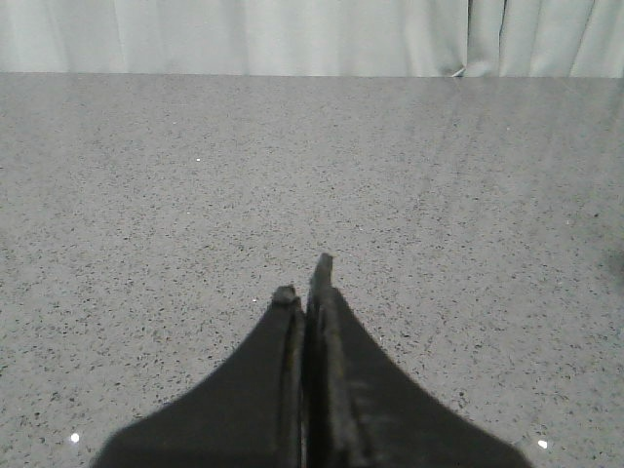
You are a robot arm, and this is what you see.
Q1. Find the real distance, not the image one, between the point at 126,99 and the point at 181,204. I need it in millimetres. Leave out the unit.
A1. 280

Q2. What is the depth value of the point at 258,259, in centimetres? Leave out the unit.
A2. 38.1

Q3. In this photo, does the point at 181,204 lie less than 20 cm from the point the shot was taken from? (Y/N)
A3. N

